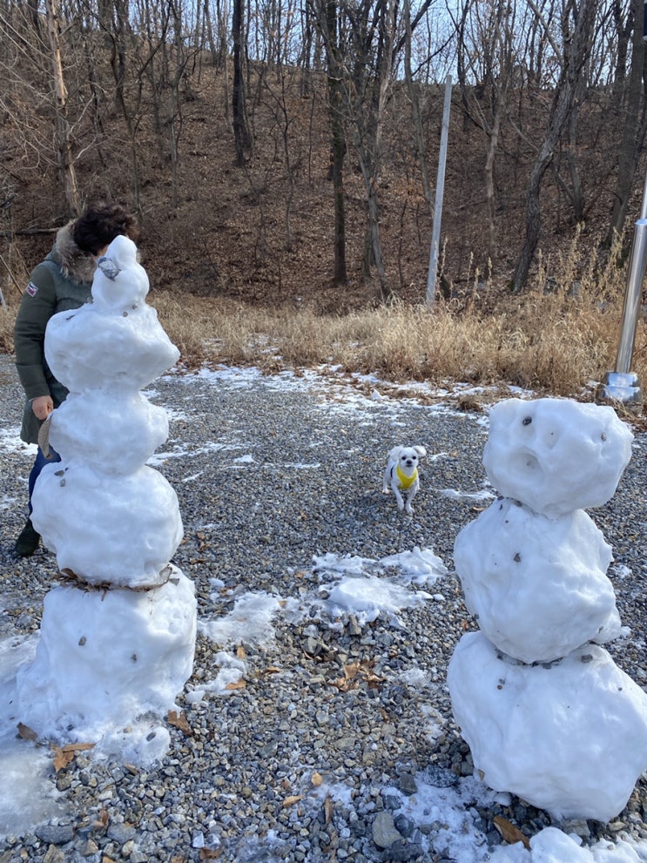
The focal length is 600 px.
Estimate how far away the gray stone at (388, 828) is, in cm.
185.7
